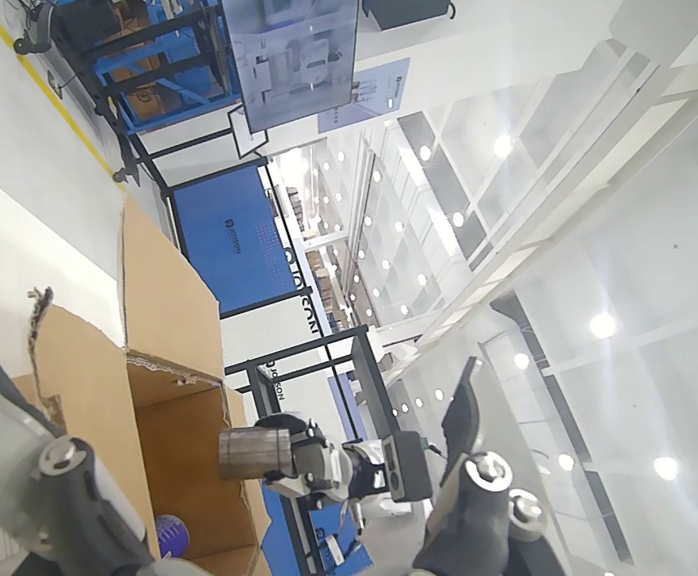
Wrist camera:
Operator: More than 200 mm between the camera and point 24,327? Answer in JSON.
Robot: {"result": true}
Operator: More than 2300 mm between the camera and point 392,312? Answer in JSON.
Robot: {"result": true}
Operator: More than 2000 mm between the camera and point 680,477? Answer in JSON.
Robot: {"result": true}
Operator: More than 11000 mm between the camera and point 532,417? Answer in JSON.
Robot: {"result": false}
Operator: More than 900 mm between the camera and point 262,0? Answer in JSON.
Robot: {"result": true}
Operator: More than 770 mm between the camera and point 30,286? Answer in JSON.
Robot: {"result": false}
